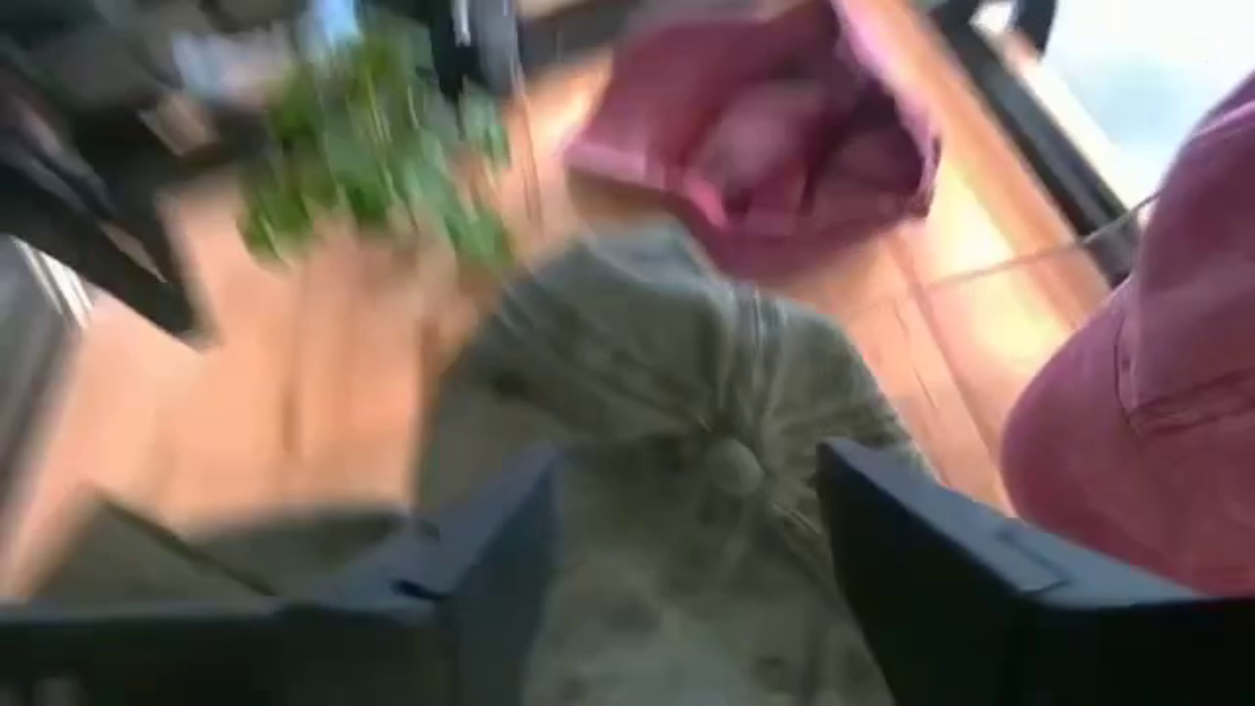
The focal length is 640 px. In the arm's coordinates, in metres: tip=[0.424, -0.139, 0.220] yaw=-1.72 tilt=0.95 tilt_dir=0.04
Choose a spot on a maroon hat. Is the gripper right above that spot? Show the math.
Maroon hat: at (1130, 424)
Going straight down, the gripper lands at: (784, 647)
Gap right in the picture ≈ 0.134 m
Gap up in the picture ≈ 0.058 m
Picture right, in the arm's axes = (cos(yaw), sin(yaw)) = (cos(-1.72), sin(-1.72)) = (-0.149, -0.989)
Picture up, in the arm's axes = (-sin(yaw), cos(yaw)) = (0.989, -0.149)
Move = gap right · picture right + gap up · picture up = 0.134 · (-0.149, -0.989) + 0.058 · (0.989, -0.149) = (0.037, -0.141) m
Goal = tip + move = (0.424, -0.139) + (0.037, -0.141) = (0.461, -0.280) m
Length of the move = √(0.037² + (-0.141)²) = 0.146 m
Lined up (within 0.02 m)? 0.146 ≥ 0.02, so no
